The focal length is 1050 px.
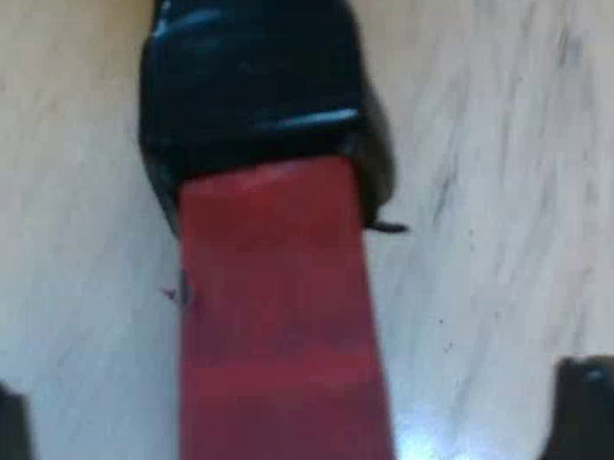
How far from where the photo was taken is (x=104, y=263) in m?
0.277

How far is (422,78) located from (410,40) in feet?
0.042

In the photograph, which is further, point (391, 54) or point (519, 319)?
point (391, 54)

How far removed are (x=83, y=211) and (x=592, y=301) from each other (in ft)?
0.443

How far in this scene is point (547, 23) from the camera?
29.9cm

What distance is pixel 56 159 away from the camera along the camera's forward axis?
28.9 centimetres

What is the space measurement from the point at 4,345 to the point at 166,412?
1.84 inches

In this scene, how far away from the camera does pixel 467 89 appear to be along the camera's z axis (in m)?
0.292

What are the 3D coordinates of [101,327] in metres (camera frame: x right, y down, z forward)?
(-0.053, 0.025, 0.270)

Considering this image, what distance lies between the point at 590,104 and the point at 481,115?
0.029 meters

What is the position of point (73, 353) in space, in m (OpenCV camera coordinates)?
(-0.060, 0.032, 0.267)

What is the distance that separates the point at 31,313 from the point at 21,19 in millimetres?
92

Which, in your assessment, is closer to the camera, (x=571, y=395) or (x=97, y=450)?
(x=571, y=395)

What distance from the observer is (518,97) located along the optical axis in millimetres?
290

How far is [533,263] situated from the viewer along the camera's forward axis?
10.74 inches

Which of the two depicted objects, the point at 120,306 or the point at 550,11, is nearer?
the point at 120,306

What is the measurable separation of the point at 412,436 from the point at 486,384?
0.074ft

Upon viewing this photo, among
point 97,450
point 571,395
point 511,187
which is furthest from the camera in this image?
point 511,187

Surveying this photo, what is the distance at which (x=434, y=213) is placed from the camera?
0.279m

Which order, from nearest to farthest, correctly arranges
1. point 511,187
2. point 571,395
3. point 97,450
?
point 571,395
point 97,450
point 511,187

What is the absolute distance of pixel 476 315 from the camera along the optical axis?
26.8 cm

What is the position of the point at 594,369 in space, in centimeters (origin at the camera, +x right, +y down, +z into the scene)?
(3.0, 1.4, 11.1)

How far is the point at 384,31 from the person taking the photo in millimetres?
300
